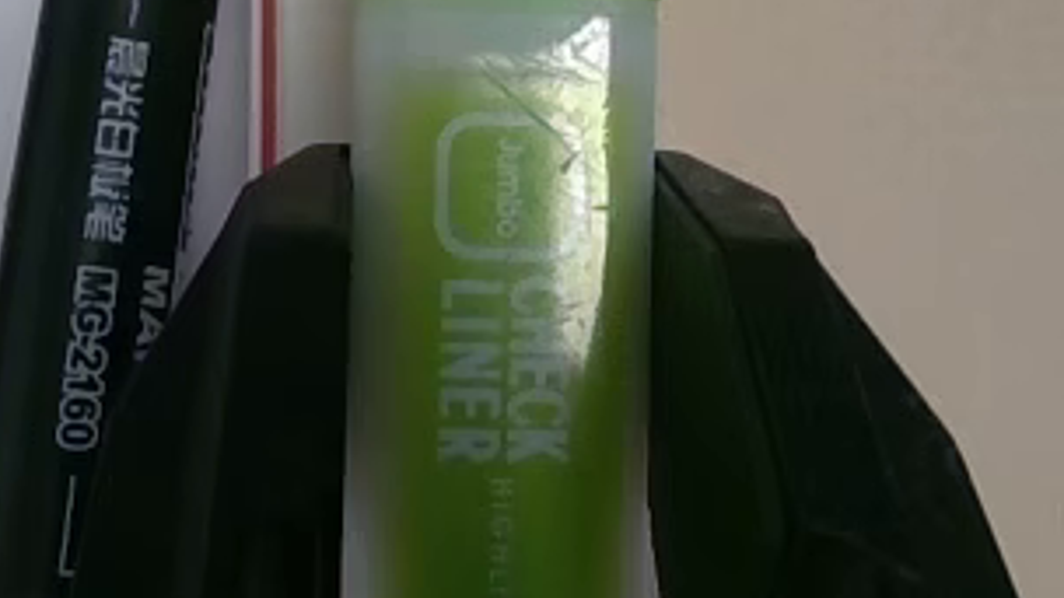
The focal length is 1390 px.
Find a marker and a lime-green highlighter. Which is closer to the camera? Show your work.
Marker: pixel (99, 316), depth ≈ 13.2 cm
Lime-green highlighter: pixel (502, 106), depth ≈ 10.8 cm
Compare the depths: 10.8 < 13.2
Answer: lime-green highlighter
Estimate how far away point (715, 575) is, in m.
0.090
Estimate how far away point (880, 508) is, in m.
0.079
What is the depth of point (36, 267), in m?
0.133
